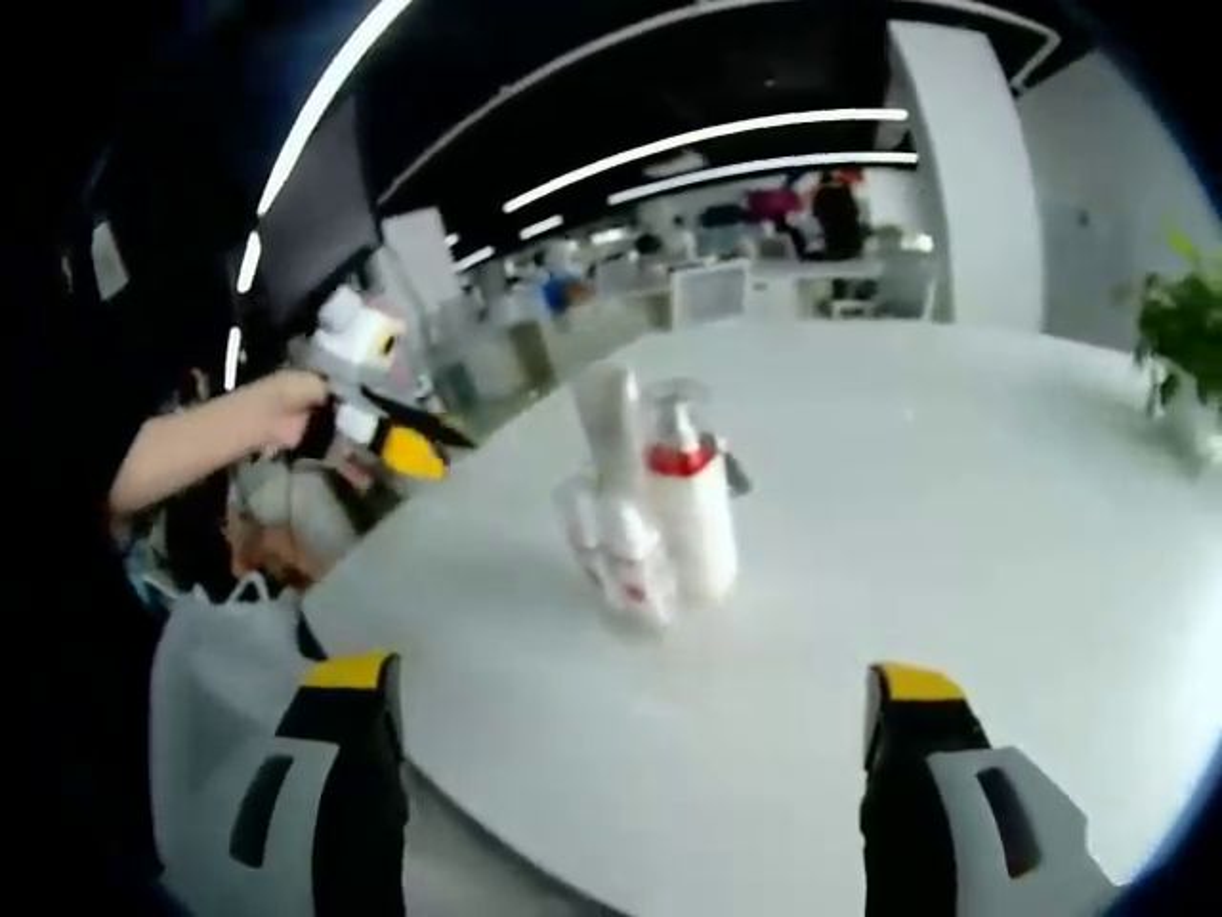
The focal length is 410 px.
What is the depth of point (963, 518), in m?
0.28
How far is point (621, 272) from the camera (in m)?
3.48
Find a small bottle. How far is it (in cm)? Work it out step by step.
Pixel: (638, 564)
Opposite edges: (606, 564), (666, 556)
Size in pixels = √((666 − 606)² + (564 − 556)²) = 61 px
Real size ≈ 3.9 cm
Distance from the camera = focal length × real size / size in pixels = 410 × 3.9 / 61 = 26.2 cm
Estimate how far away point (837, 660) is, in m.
0.22
